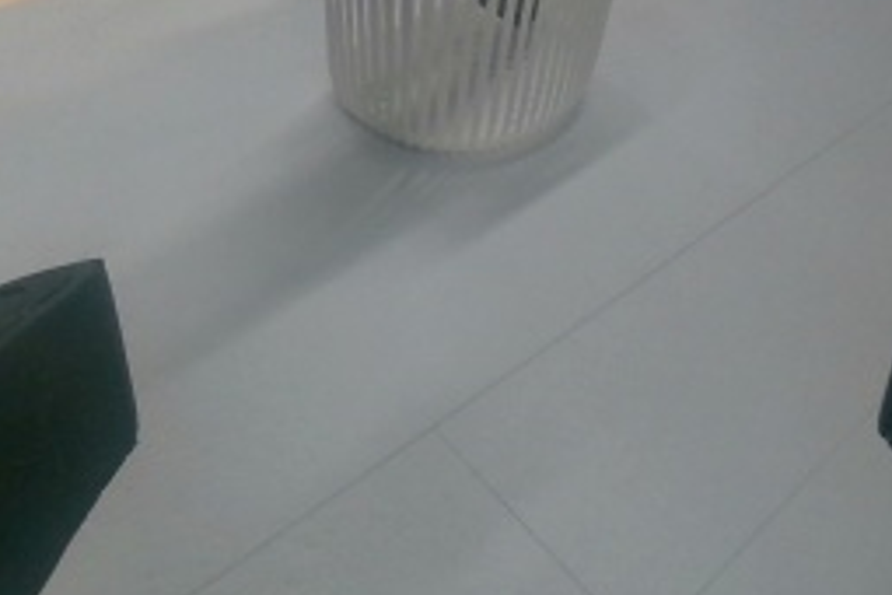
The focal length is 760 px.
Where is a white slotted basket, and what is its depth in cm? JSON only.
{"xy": [466, 26], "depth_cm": 26.6}
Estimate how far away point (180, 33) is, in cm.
35.5
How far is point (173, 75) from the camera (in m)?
0.337
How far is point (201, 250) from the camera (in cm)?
28.2
